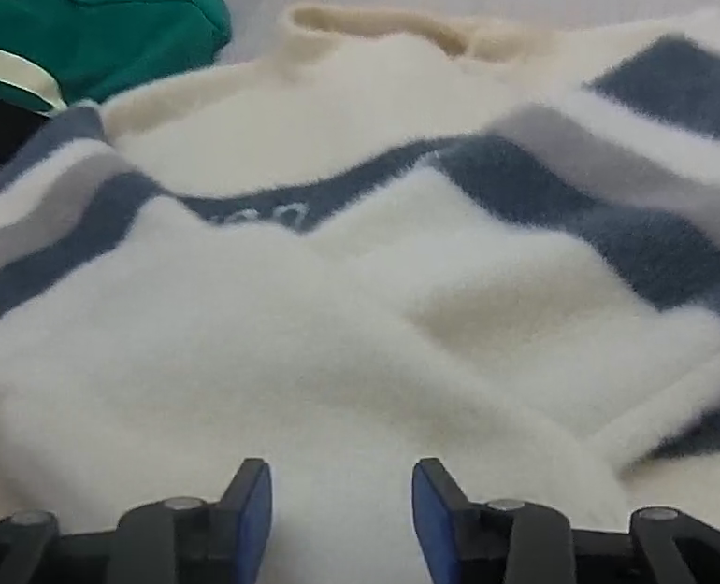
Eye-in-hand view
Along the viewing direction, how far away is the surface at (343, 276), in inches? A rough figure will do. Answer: Looks like 10 inches.
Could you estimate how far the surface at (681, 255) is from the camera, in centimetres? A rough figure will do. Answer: Roughly 22 centimetres from the viewpoint.
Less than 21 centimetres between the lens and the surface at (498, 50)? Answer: no
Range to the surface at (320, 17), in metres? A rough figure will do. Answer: Roughly 0.47 metres.
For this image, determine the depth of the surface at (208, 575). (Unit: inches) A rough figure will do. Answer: Maybe 4 inches.
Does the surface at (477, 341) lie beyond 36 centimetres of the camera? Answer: no
